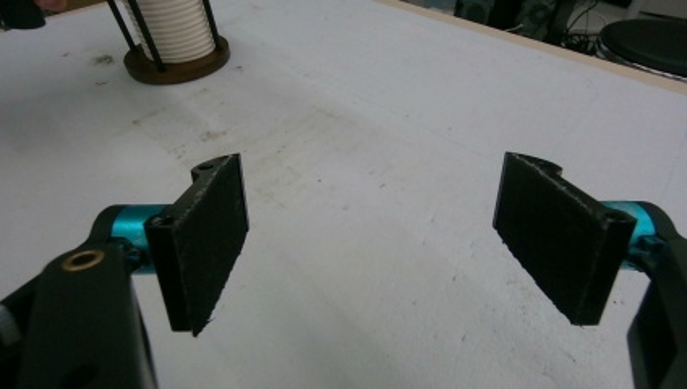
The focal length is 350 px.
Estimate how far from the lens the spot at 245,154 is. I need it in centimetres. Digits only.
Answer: 27.2
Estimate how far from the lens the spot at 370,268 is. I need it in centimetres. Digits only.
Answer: 20.1
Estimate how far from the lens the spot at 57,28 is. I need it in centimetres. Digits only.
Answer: 45.0
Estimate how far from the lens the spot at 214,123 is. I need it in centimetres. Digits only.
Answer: 30.0
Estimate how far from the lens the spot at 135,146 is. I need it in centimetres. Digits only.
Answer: 28.1
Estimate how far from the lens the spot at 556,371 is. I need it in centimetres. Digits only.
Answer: 16.2
